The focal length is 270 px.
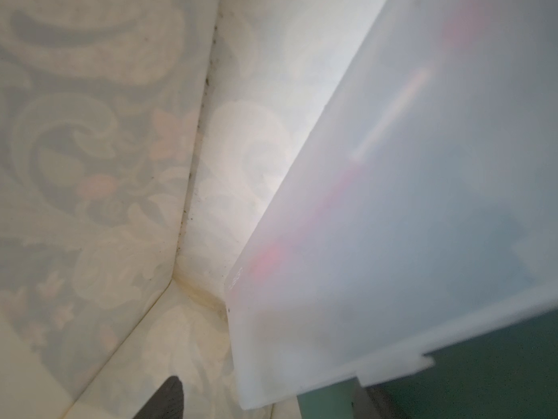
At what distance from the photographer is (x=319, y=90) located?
111mm

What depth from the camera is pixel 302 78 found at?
0.110 metres

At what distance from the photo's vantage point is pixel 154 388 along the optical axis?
15.4 centimetres

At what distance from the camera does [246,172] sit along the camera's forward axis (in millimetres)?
138

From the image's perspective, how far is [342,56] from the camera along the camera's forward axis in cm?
10.4

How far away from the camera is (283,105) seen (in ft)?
0.384

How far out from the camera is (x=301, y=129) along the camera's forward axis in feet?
0.397

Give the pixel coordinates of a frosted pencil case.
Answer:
[436,186]

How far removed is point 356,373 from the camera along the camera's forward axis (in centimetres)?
9.4
